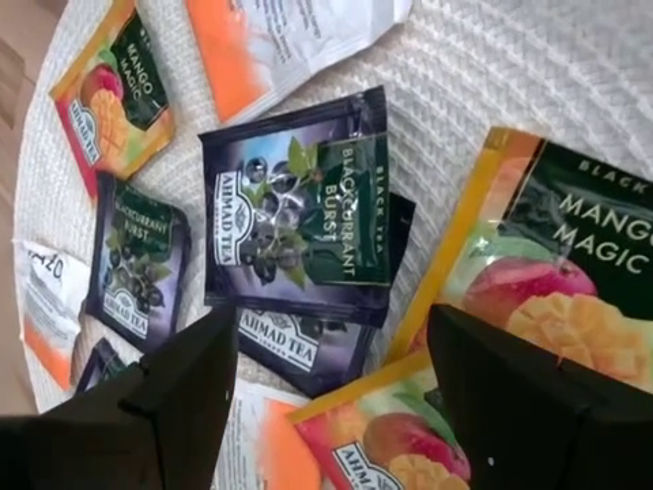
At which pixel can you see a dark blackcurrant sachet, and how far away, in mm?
(298,204), 144 mm

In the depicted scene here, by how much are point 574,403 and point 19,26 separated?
30.9 cm

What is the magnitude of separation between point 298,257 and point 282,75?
61 mm

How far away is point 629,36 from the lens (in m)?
0.101

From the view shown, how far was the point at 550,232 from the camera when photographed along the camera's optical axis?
0.107 metres

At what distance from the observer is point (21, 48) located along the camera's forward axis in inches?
9.41

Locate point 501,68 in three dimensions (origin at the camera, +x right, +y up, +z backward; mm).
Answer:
(44, 45, -115)

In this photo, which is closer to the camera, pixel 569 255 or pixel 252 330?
pixel 569 255

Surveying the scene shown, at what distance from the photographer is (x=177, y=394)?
6.4 cm

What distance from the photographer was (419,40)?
0.124 meters

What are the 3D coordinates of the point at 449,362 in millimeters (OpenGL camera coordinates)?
(26, -25, -94)

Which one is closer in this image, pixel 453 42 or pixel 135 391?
pixel 135 391

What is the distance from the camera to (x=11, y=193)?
263mm

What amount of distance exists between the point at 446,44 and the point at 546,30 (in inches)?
0.93

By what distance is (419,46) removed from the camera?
0.407 ft

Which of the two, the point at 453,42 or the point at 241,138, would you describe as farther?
the point at 241,138

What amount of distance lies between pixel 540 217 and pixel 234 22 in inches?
4.70

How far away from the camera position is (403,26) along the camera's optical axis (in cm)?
12.6

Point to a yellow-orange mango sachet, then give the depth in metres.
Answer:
(592, 278), 0.103 metres
